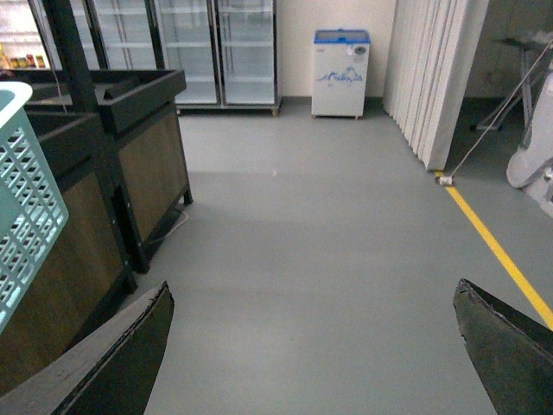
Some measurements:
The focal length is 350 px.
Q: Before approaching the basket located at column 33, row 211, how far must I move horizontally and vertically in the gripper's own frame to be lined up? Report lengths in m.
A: Left by 0.274 m and down by 0.116 m.
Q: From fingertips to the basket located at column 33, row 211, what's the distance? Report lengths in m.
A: 0.386 m.
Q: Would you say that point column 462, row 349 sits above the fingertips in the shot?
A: No.
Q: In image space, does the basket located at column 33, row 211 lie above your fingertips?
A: Yes.
